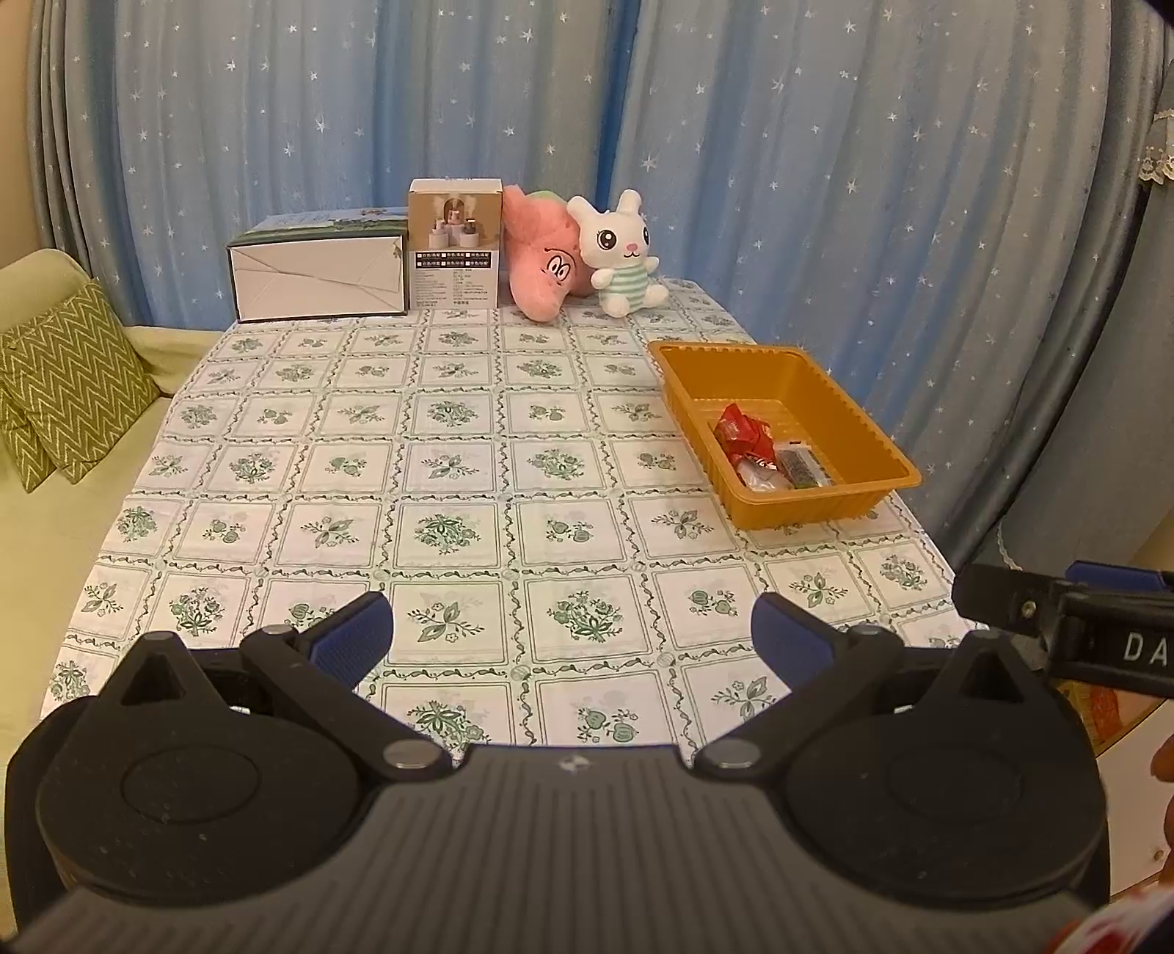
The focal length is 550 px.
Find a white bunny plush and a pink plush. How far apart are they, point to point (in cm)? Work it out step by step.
White bunny plush: pixel (613, 240), depth ≈ 73.5 cm
Pink plush: pixel (544, 263), depth ≈ 75.9 cm
Gap across the image ≈ 10.3 cm
Depth gap = 75.9 − 73.5 = 2.4 cm
Straight-line distance = √(gap across the image² + depth gap²) = √(10.3² + 2.4²) = 10.6 cm
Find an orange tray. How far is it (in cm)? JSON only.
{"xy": [776, 385], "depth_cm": 64.9}
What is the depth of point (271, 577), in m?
0.376
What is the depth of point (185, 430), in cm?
49.4
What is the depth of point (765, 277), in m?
1.019
